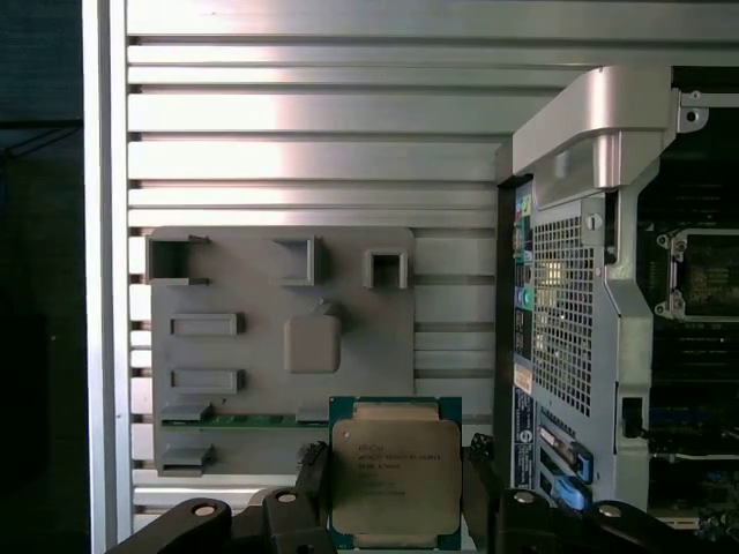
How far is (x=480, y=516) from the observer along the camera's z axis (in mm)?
123

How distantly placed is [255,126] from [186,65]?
0.08 meters

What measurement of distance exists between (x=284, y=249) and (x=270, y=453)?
0.17 m

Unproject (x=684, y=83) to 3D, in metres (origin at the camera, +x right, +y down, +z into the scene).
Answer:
(0.149, -0.094, 0.213)

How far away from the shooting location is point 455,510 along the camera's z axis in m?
0.15

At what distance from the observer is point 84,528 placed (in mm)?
1248

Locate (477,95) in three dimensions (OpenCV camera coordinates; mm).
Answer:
(91, -156, 378)

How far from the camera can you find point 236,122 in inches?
14.96

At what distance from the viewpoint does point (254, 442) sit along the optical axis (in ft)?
1.25

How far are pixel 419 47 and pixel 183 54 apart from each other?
19.7 centimetres

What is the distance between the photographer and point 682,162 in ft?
1.19

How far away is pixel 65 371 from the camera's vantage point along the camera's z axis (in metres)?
1.22

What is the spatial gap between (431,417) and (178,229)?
0.29m

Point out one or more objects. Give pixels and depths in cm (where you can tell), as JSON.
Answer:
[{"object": "cpu", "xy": [395, 466], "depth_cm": 15.2}, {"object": "grey fixture plate", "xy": [283, 347]}, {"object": "long green memory stick", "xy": [243, 421], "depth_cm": 36.7}]

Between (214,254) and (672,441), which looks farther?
(214,254)

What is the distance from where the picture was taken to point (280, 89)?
379 millimetres

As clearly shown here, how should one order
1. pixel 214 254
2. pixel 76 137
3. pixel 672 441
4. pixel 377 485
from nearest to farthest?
pixel 377 485 → pixel 672 441 → pixel 214 254 → pixel 76 137

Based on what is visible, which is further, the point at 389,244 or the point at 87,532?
the point at 87,532
